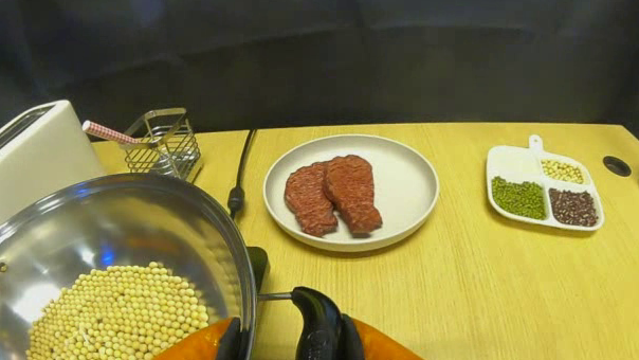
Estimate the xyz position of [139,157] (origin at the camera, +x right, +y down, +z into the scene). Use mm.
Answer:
(-263, -38, 449)

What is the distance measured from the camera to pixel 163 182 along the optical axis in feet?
0.722

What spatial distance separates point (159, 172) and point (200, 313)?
0.293 meters

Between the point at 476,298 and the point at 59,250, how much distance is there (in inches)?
15.07

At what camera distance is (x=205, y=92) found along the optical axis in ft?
1.904

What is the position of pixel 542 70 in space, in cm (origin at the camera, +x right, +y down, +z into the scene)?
(41.0, -22.1, 49.4)

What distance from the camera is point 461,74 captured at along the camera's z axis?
524mm

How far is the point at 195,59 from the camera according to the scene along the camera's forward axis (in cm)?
53.9

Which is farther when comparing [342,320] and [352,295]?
[352,295]

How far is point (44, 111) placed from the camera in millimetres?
350

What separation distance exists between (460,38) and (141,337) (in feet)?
1.979

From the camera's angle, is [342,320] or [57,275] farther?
[57,275]

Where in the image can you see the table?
[562, 319]

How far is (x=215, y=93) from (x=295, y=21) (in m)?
0.208

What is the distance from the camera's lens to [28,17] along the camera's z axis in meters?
0.440

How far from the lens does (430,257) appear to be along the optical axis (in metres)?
0.334

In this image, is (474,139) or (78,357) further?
(474,139)

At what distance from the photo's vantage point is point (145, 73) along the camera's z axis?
0.556 metres

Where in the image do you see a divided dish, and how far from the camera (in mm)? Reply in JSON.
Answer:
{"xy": [544, 192], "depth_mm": 372}
